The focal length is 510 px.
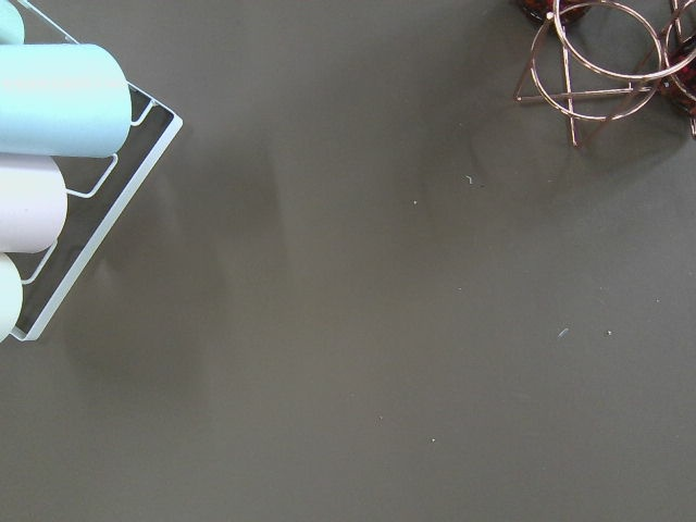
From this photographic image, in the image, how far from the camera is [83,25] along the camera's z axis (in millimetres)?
456

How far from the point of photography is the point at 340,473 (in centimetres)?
38.5

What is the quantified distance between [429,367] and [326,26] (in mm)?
294

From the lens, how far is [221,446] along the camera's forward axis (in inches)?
15.64

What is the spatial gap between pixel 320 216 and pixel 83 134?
0.18 meters

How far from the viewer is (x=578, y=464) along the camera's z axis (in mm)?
368

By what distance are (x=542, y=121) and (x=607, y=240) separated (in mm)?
106

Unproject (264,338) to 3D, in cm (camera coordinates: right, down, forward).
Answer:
(-6.7, 6.0, 40.4)

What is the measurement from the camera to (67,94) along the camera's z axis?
31.3 centimetres

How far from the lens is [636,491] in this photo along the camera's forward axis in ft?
1.19

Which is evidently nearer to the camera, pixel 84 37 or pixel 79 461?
pixel 79 461

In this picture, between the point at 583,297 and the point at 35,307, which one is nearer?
the point at 583,297

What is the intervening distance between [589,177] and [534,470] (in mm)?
224

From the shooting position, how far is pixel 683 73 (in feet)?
1.18

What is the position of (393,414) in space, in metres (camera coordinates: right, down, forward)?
(0.034, 0.115, 0.386)

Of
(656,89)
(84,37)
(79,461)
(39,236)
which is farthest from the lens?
(84,37)

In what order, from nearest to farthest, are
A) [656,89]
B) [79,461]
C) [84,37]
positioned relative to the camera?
[656,89]
[79,461]
[84,37]

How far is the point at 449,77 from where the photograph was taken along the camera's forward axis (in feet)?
1.35

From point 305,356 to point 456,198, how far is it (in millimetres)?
172

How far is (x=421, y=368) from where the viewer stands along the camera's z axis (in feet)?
1.27

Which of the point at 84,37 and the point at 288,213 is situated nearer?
the point at 288,213

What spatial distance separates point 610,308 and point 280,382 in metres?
0.26

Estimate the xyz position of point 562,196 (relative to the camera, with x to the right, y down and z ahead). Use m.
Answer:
(0.166, -0.052, 0.391)
